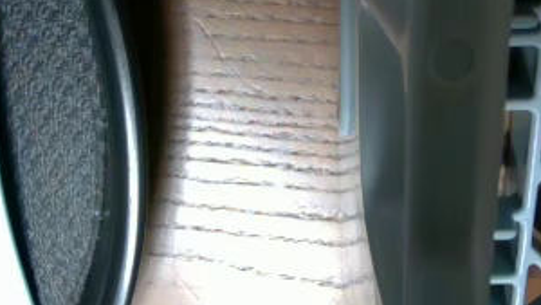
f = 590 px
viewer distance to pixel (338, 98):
6 in
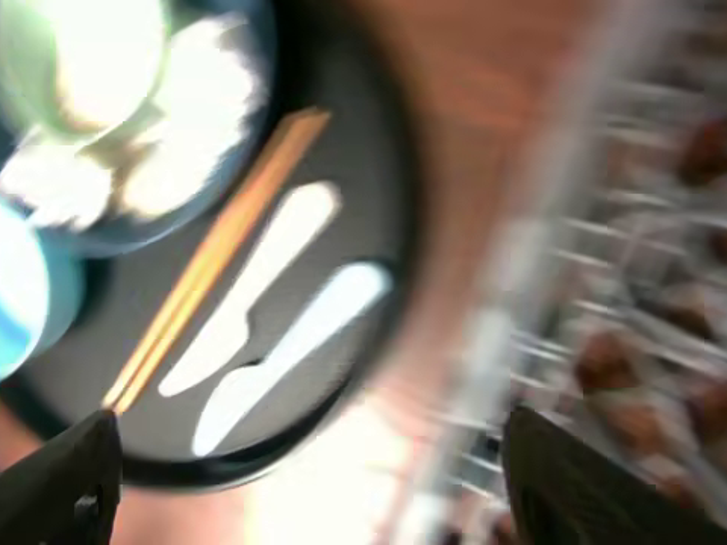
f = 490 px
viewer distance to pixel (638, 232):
10 in
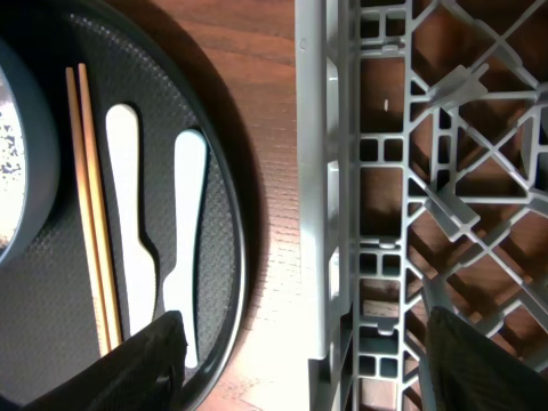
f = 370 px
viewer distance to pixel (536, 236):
8 in
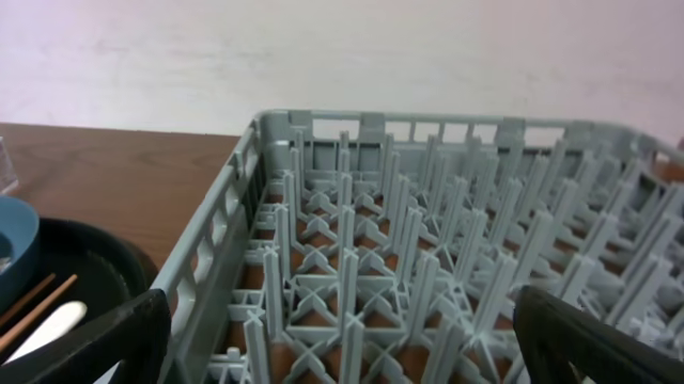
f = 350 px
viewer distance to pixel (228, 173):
12 in
